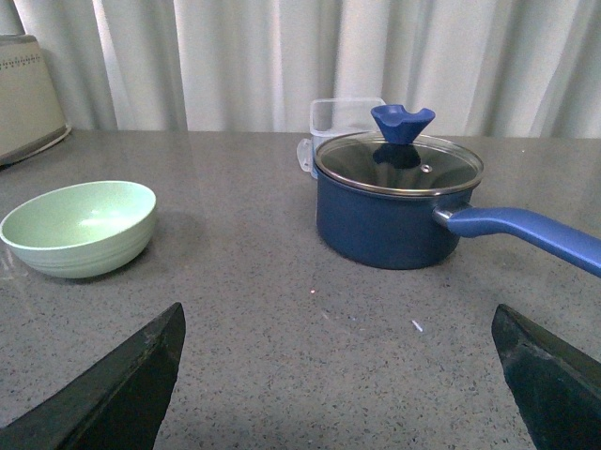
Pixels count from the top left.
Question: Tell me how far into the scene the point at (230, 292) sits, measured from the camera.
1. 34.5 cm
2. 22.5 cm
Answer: 1.

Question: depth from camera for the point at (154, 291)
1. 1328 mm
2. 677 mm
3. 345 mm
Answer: 3.

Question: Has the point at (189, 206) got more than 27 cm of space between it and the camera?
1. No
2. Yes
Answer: 2.

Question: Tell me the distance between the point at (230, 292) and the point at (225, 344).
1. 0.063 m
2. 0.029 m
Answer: 1.

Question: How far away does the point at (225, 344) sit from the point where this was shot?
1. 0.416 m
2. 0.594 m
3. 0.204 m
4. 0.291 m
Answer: 4.

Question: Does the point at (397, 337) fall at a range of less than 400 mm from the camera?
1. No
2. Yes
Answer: 2.

